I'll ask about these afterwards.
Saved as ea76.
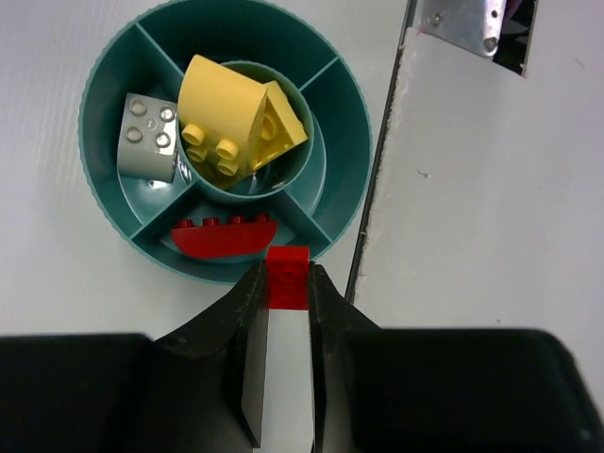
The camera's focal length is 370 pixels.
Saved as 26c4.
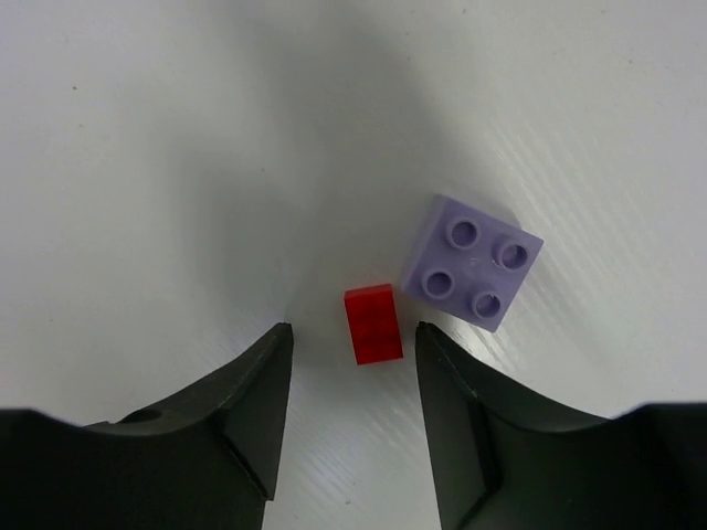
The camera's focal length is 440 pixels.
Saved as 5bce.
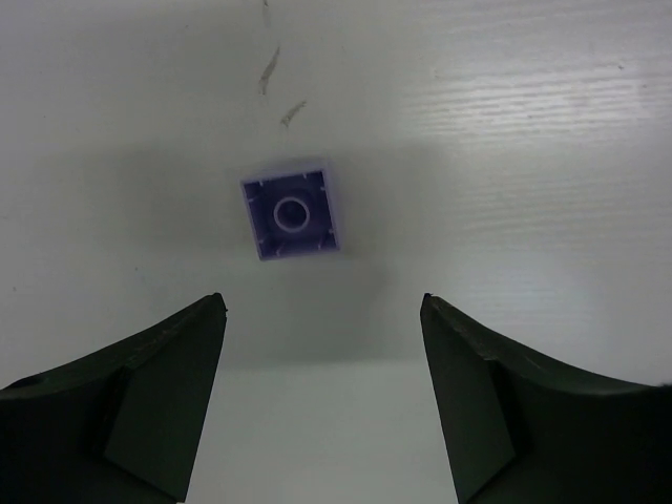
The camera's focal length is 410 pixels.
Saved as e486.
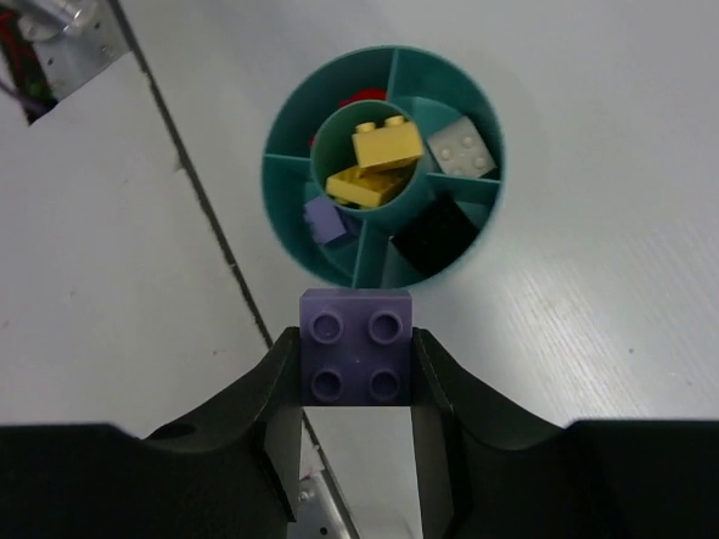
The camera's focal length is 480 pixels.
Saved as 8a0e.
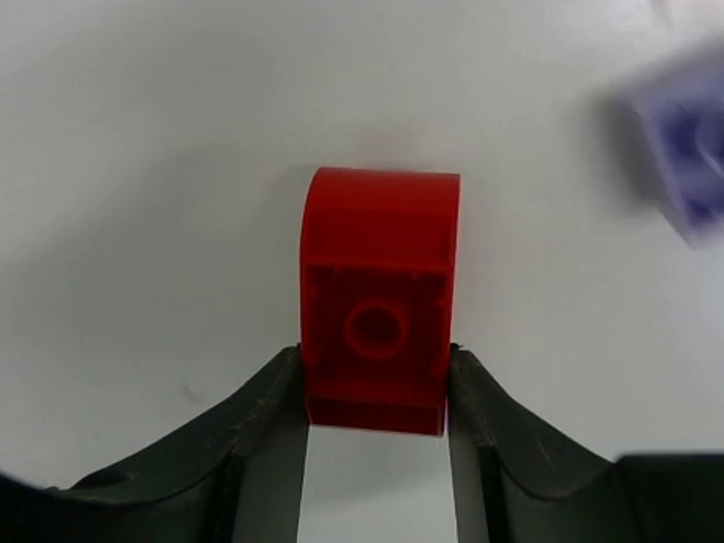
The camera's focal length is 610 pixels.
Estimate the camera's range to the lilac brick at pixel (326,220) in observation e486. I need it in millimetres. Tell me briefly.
Around 321 mm.
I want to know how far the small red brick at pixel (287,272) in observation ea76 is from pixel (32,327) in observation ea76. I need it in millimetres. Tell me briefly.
roughly 206 mm
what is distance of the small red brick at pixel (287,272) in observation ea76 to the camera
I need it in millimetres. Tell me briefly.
Estimated at 141 mm.
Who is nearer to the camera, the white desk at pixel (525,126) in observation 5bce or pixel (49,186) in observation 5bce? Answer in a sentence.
The white desk at pixel (525,126) in observation 5bce is nearer the lens.
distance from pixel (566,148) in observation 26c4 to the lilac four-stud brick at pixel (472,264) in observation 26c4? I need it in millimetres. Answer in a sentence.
The distance is about 50 mm.
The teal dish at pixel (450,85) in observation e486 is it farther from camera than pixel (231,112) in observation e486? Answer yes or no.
no
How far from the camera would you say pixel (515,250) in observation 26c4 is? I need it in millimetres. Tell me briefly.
Estimated at 124 mm.
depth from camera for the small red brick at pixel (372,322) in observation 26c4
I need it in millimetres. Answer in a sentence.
That's 142 mm.
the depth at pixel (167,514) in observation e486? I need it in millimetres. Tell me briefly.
50 mm or so.
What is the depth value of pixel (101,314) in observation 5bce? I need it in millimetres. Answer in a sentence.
That's 198 mm.
